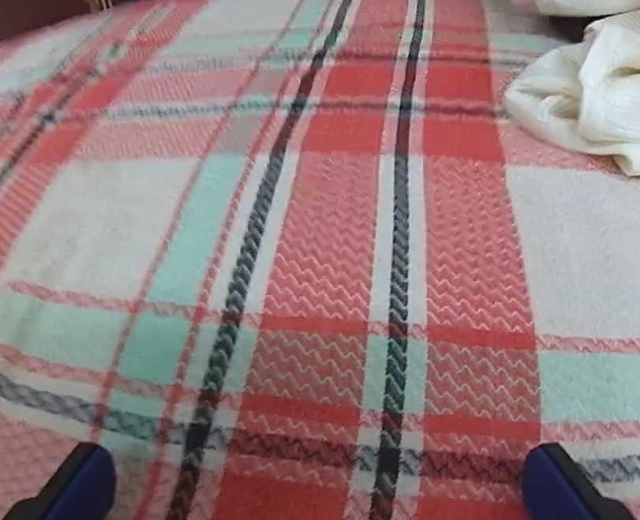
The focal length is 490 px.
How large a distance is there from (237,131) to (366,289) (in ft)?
0.355

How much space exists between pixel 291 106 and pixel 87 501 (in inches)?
7.74

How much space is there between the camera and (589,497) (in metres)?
0.079

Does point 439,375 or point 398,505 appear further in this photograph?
point 439,375

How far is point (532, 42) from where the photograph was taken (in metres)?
0.264

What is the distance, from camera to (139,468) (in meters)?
0.121

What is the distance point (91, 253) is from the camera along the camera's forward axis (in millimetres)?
176

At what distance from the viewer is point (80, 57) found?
0.318 metres

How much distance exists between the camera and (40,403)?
13.3 centimetres

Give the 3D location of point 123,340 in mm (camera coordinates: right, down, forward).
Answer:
(-64, 25, 148)

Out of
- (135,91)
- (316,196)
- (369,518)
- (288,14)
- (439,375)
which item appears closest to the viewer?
(369,518)

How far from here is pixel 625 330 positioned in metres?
0.140

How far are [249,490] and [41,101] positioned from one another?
0.289m

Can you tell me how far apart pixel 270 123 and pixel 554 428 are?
17.6cm

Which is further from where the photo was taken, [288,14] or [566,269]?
[288,14]

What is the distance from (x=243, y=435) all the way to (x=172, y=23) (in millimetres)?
323

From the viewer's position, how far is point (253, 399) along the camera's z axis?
13.4 cm

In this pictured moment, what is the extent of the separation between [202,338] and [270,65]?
7.06 inches

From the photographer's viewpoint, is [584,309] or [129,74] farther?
[129,74]

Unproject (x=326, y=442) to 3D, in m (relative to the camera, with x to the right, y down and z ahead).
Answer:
(0.002, 0.049, 0.125)

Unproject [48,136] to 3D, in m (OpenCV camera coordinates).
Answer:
(-0.154, -0.074, 0.242)

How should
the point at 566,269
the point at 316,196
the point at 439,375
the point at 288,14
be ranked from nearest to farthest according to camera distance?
the point at 439,375 → the point at 566,269 → the point at 316,196 → the point at 288,14

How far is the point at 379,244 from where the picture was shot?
172mm
